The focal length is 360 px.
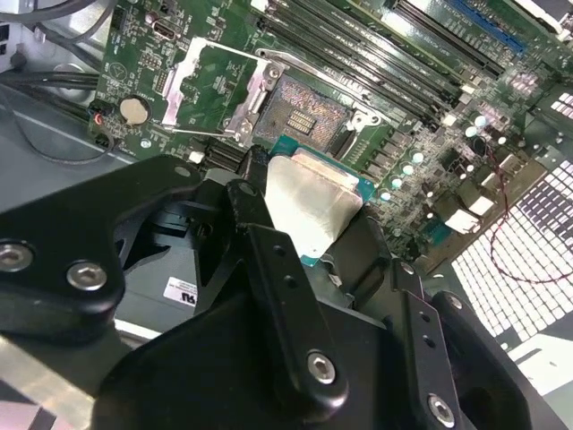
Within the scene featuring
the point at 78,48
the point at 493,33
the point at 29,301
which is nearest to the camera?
the point at 29,301

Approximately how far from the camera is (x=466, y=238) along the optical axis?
290 millimetres

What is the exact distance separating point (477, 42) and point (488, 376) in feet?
0.728

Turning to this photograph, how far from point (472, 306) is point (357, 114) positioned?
6.48 inches

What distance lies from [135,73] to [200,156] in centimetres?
7.2

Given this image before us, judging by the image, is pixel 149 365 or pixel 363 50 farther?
pixel 363 50

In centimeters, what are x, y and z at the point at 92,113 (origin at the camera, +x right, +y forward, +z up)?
(-13.5, 24.8, 7.0)

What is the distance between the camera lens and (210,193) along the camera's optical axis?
0.359 ft

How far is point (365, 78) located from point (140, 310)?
0.205 metres

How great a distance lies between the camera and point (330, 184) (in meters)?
0.140

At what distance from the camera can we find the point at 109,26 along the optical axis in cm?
24.2

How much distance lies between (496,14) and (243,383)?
21.8cm

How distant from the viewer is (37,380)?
0.054m

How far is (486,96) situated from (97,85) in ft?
0.936

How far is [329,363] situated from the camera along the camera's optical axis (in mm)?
63

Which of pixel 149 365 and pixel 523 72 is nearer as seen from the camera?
pixel 149 365

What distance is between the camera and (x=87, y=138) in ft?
0.903

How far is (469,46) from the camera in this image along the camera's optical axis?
0.741 feet

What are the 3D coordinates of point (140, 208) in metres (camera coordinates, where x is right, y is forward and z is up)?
(-0.034, 0.082, 0.001)

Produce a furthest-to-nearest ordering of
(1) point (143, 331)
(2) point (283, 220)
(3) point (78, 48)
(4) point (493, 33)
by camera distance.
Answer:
(3) point (78, 48)
(4) point (493, 33)
(1) point (143, 331)
(2) point (283, 220)

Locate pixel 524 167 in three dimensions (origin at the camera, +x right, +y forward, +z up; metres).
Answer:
(0.180, 0.264, 0.035)

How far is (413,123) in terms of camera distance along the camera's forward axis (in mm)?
265

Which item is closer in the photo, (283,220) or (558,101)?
(283,220)
